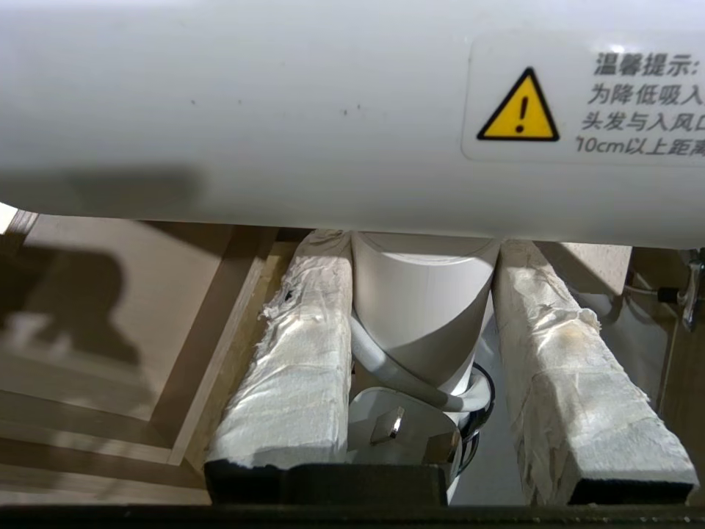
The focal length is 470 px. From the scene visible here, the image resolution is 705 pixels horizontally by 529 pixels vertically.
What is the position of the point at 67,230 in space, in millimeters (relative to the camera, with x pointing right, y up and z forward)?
(-352, 43, 607)

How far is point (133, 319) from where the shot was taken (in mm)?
649

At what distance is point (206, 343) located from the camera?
657mm

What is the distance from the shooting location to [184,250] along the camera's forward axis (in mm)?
689

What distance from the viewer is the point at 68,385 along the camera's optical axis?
60.6cm

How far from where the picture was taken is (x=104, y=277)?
0.630 meters

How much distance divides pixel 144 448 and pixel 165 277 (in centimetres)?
22.3

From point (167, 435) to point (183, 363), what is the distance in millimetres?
95

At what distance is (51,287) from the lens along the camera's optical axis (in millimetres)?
596

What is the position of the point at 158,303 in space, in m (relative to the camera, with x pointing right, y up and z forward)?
(-0.264, -0.053, 0.667)

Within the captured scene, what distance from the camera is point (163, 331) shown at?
2.202ft

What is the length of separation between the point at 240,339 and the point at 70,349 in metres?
0.205

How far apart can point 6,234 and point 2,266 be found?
4.7cm

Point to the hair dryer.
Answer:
(349, 110)

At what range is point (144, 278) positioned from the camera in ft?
2.152
